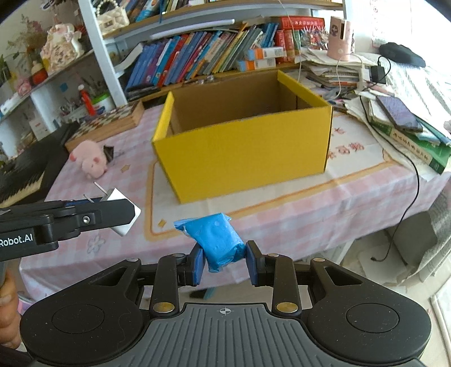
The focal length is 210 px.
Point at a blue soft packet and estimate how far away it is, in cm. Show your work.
Location: (217, 239)
Opposite edges: (200, 218), (226, 265)
Size in the image = √((226 - 200)² + (265 - 218)²) = 54 px
Physical size ≈ 3.5 cm
Depth = focal length · physical size / size in the image = 210 · 3.5 / 54 = 13.6 cm
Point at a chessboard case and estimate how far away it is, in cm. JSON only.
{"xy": [106, 124], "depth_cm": 55.0}
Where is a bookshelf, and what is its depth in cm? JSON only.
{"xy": [197, 59], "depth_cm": 66.7}
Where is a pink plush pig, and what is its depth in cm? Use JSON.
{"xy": [92, 162], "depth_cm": 39.5}
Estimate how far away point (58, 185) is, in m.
0.454
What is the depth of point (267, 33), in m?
0.629
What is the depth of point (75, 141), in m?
0.557
